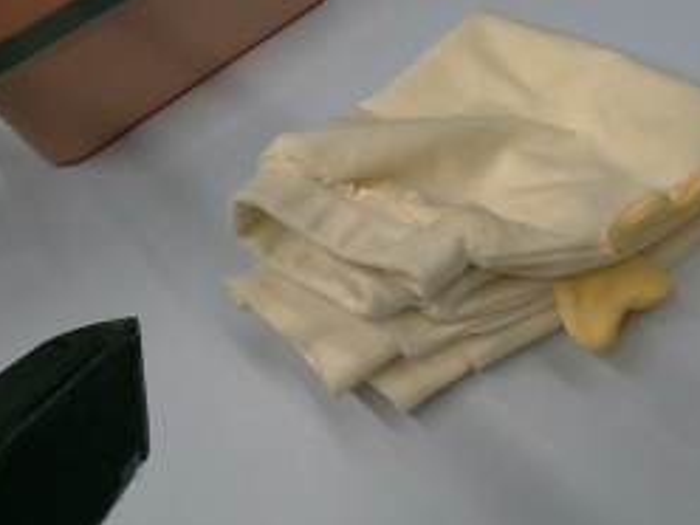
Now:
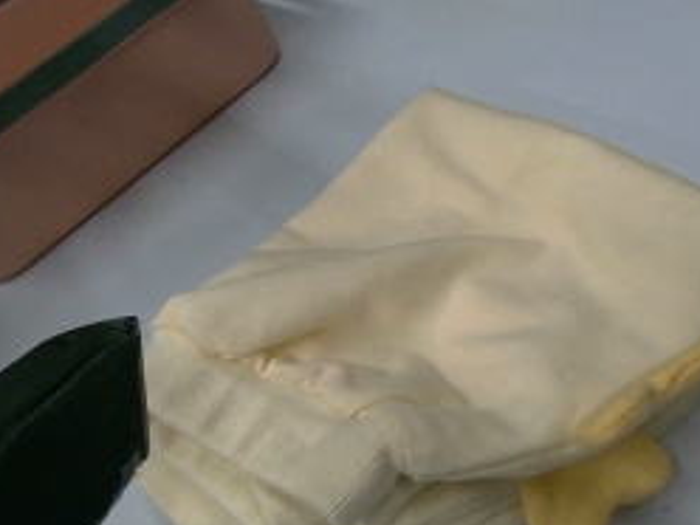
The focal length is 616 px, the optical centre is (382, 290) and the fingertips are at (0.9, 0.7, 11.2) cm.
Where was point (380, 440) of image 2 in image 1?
[459, 230]
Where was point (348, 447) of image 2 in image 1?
[432, 236]
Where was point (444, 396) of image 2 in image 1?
[500, 216]
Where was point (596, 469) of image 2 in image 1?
[614, 280]
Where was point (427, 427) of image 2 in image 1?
[494, 224]
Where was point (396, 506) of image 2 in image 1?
[461, 294]
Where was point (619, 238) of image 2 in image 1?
[638, 121]
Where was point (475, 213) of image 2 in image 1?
[518, 104]
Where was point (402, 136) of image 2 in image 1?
[459, 43]
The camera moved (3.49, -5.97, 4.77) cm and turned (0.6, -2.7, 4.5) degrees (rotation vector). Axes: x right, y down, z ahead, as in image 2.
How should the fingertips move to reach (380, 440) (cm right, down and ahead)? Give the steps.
Same point in image 1: (459, 230)
Lens distortion: small
Without the rotation = (459, 230) rotated by (-0.6, 2.7, -4.5) degrees = (484, 229)
Disparity in y = 229 − 440 = -211 px
Pixels from centre = 229 − 290 = -61 px
Depth = (focal length × move down − pixels from centre × move ahead) ÷ disparity = (616 × (-5.97) − (-61) × 4.77) ÷ (-211) = (-3677.52 − (-290.97)) ÷ (-211) = -3386.55 ÷ (-211) = 16.1 cm
Right of the camera = (x − centre x) × depth ÷ focal length = (380 − 382) × 16.1 ÷ 616 = -0.1 cm
Down from the camera = (y − centre y) × depth ÷ focal length = (440 − 290) × 16.1 ÷ 616 = 3.9 cm
Offset = (right, down, depth) − fingertips = (-0.1, 3.9, 16.1) − (0.9, 0.7, 11.2) = (-1.0, 3.2, 4.9) cm
Between the fingers? no
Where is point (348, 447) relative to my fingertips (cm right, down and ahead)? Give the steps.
Same point in image 1: (432, 236)
Lens distortion: small
Without the rotation = (432, 236) rotated by (-0.6, 2.7, -4.5) degrees = (457, 237)
Disparity in y = 237 − 447 = -210 px
Pixels from centre = 237 − 290 = -53 px
Depth = (focal length × move down − pixels from centre × move ahead) ÷ disparity = (616 × (-5.97) − (-53) × 4.77) ÷ (-210) = (-3677.52 − (-252.81)) ÷ (-210) = -3424.71 ÷ (-210) = 16.3 cm
Right of the camera = (x − centre x) × depth ÷ focal length = (348 − 382) × 16.3 ÷ 616 = -0.9 cm
Down from the camera = (y − centre y) × depth ÷ focal length = (447 − 290) × 16.3 ÷ 616 = 4.2 cm
Offset = (right, down, depth) − fingertips = (-0.9, 4.2, 16.3) − (0.9, 0.7, 11.2) = (-1.8, 3.5, 5.1) cm
Between the fingers? no
